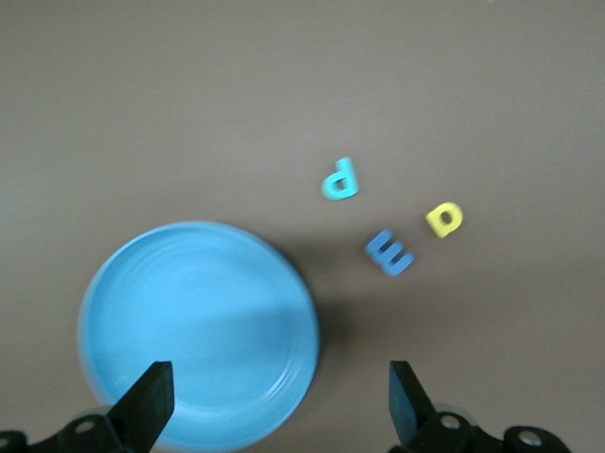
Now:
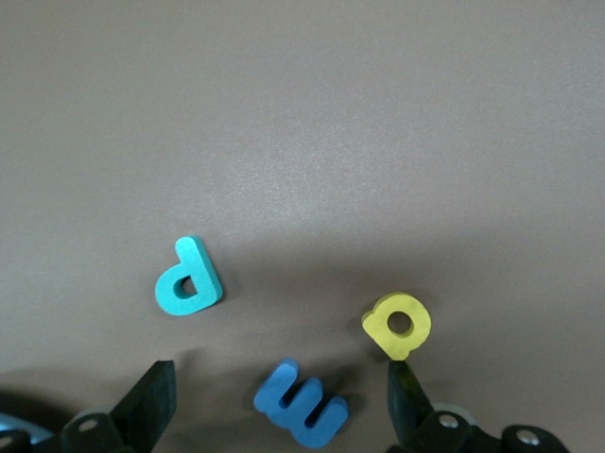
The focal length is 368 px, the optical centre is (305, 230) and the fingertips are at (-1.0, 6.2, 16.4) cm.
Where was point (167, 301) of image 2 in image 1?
[328, 191]
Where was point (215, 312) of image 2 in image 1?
[351, 200]
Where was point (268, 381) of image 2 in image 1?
[375, 237]
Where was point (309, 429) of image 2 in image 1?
[391, 266]
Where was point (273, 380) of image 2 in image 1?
[378, 237]
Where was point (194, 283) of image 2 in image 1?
[343, 183]
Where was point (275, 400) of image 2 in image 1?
[376, 248]
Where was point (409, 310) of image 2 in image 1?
[452, 211]
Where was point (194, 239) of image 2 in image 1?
[347, 159]
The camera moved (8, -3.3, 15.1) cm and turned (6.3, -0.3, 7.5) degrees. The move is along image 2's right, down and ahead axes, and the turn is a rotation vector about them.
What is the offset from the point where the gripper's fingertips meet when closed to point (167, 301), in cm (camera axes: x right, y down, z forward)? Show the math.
In image 1: (328, 191)
Lens distortion: small
With the camera's turn undone = (328, 191) rotated by (-6.3, 0.3, -7.5) degrees = (327, 229)
Parallax in x = 327 - 167 = 160 px
Pixels from centre = 327 - 305 = 22 px
Depth = (focal length * move right - pixels from centre * move ahead) / parallax = (368 * 8 - 22 * 15.1) / 160 = (2944 - 332.2) / 160 = 2611.8 / 160 = 16.3 cm
Right of the camera = (x - centre x) * depth / focal length = (167 - 305) * 16.3 / 368 = -6.1 cm
Down from the camera = (y - centre y) * depth / focal length = (301 - 230) * 16.3 / 368 = 3.1 cm
Offset = (right, down, depth) - fingertips = (-6.1, 3.1, 16.3) - (-1.0, 6.2, 16.4) = (-5.1, -3.1, -0.1) cm
Between the fingers? no
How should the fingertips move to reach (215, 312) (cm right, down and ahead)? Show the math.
In image 1: (351, 200)
Lens distortion: small
With the camera's turn undone = (351, 200) rotated by (-6.3, 0.3, -7.5) degrees = (351, 235)
Parallax in x = 351 - 215 = 136 px
Pixels from centre = 351 - 305 = 46 px
Depth = (focal length * move right - pixels from centre * move ahead) / parallax = (368 * 8 - 46 * 15.1) / 136 = (2944 - 694.6) / 136 = 2249.4 / 136 = 16.5 cm
Right of the camera = (x - centre x) * depth / focal length = (215 - 305) * 16.5 / 368 = -4.0 cm
Down from the camera = (y - centre y) * depth / focal length = (312 - 230) * 16.5 / 368 = 3.7 cm
Offset = (right, down, depth) - fingertips = (-4.0, 3.7, 16.5) - (-1.0, 6.2, 16.4) = (-3.0, -2.5, 0.1) cm
Between the fingers? no
